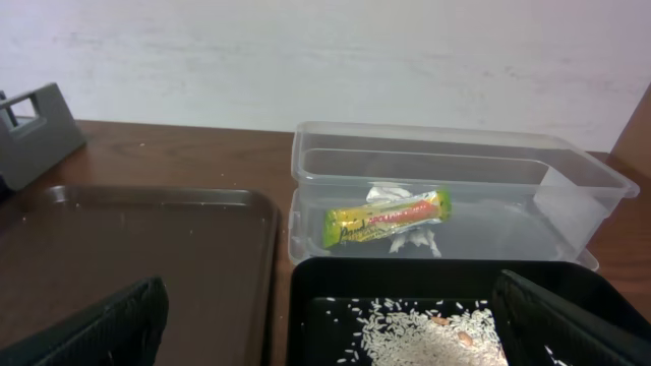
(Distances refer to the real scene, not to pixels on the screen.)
The spot at pixel column 107, row 246 to the spot at pixel column 350, row 56, how far? A rough figure will do.
Answer: About 439 mm apart.
Now find how far the spot at pixel column 338, row 330 is from the spot at pixel column 364, row 78. A rough figure will do.
Answer: Close to 429 mm.
Is the spot at pixel column 216, row 350 nearer than 380 mm to the camera or not? Reply YES or NO.
Answer: YES.
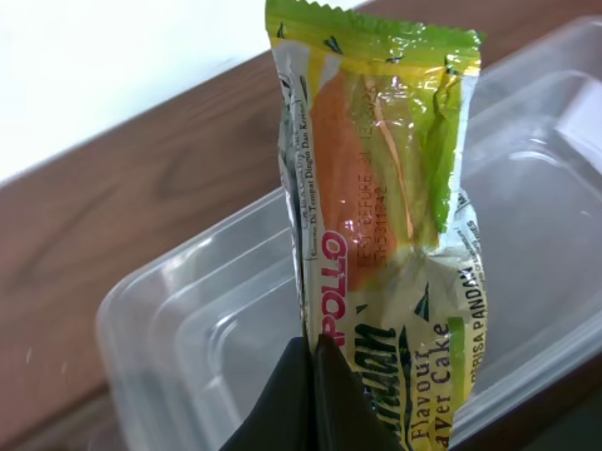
The spot at pixel column 483, row 376 to the spot at pixel column 136, row 147, how far? A rough figure will do.
Answer: About 333 mm apart.
Now find how far the spot at pixel column 83, row 232 is from the spot at pixel column 299, row 386. A rough figure will do.
Answer: Close to 326 mm.
Is the spot at pixel column 483, row 376 nearer than 500 mm to the camera or not? Reply YES or NO.
Answer: YES.
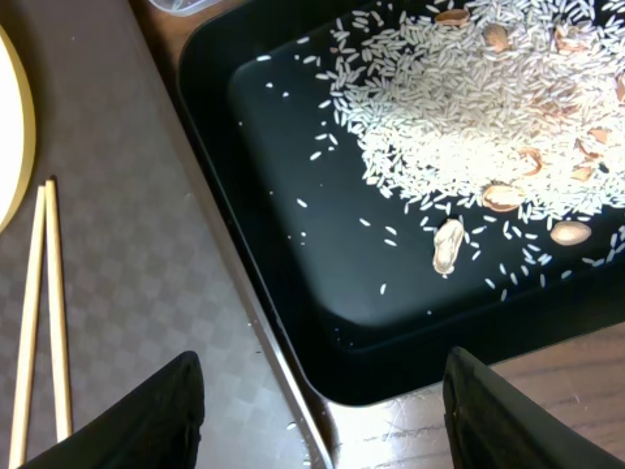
The spot at pixel column 55, row 213 to the spot at pixel column 347, row 25, how far? A rough figure will do.
Answer: About 192 mm apart.
Now find how far the spot at pixel column 152, row 136 is from the spot at pixel column 39, row 270. A rough figure will do.
Answer: Close to 107 mm.
Is the spot at pixel column 152, row 136 nearer than 100 mm to the camera or not? Reply YES or NO.
Answer: NO.
